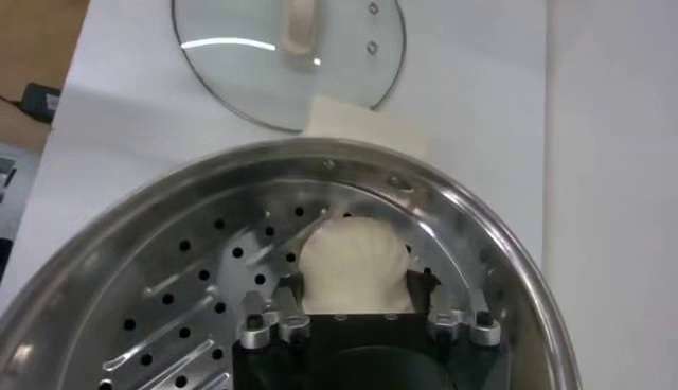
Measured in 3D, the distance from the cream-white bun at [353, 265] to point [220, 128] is 24.6cm.
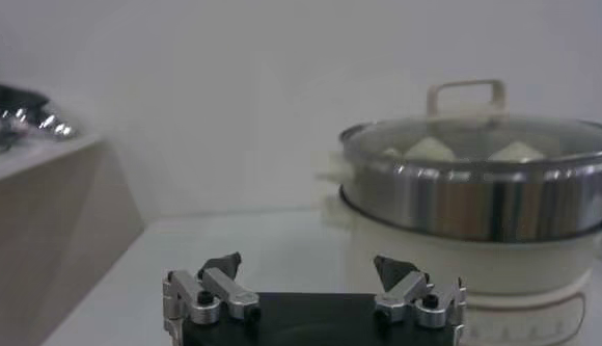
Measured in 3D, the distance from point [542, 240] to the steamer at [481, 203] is 5.6cm.
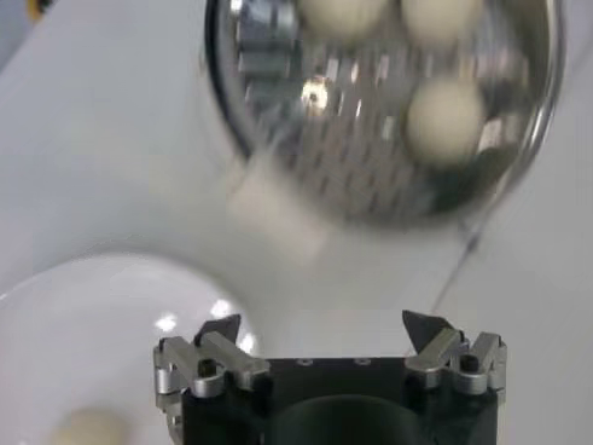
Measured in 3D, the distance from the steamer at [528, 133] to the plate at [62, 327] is 49.4cm.
